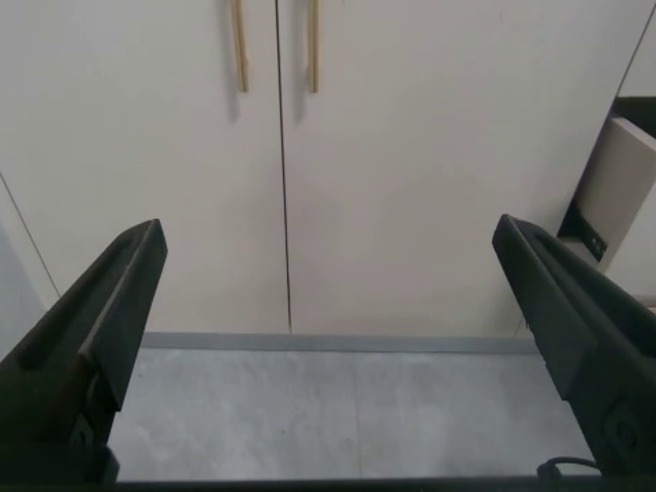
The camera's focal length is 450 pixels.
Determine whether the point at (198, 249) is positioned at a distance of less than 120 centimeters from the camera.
yep

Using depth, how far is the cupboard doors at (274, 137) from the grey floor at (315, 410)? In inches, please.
19.7 inches

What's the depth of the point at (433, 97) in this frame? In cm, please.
55.2 centimeters

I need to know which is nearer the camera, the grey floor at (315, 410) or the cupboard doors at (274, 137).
the cupboard doors

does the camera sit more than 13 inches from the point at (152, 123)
yep

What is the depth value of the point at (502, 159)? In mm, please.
605 millimeters

